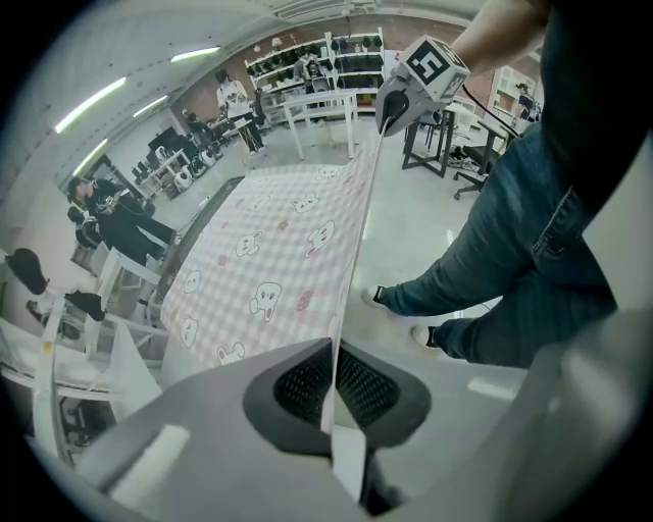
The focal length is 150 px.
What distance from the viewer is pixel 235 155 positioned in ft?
8.529

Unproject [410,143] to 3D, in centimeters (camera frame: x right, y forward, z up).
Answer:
(93.9, 138.5, 131.3)

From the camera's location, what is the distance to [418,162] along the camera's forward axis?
1.558m

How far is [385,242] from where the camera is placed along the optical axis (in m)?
1.166

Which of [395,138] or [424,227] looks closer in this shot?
[424,227]

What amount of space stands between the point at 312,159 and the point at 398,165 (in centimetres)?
112.6

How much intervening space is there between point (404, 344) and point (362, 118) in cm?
392.9

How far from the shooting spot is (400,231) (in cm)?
119.0

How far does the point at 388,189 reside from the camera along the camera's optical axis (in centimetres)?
144.2

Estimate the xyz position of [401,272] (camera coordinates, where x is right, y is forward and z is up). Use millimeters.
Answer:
(523, 1035, -102)

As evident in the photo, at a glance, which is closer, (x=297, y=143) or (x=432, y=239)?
(x=432, y=239)

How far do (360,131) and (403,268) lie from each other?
8.546 ft

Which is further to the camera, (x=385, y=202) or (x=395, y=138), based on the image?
(x=395, y=138)

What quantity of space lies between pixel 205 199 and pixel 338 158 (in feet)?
6.857

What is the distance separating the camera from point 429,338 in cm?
76.0

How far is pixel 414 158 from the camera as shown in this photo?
1659 millimetres

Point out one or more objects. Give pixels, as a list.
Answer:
- cloth (275, 264)

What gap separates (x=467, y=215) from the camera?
1.166 m
